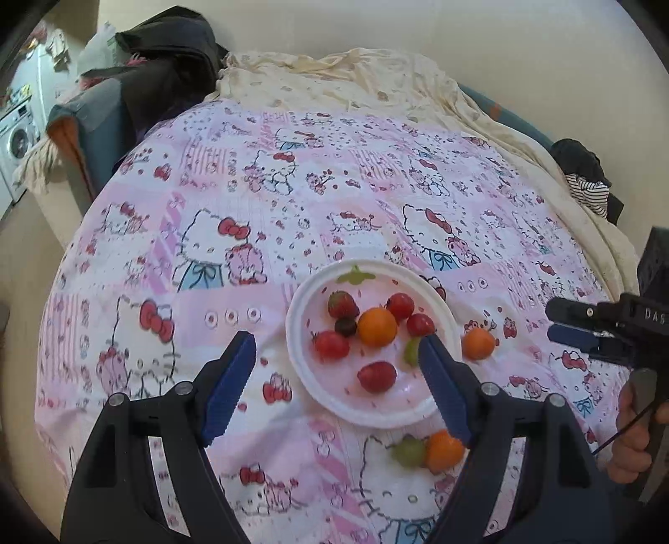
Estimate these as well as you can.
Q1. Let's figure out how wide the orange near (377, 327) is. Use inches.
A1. 1.7 in, roughly.

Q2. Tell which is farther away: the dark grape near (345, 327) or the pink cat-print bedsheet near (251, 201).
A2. The pink cat-print bedsheet is the more distant one.

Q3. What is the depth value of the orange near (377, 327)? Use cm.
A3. 25.1 cm, roughly.

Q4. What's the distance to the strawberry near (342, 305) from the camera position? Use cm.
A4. 27.1 cm from the camera.

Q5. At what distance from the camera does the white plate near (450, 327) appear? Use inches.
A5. I'd estimate 11.2 in.

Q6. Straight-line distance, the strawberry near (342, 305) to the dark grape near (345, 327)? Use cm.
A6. I'd say 2.3 cm.

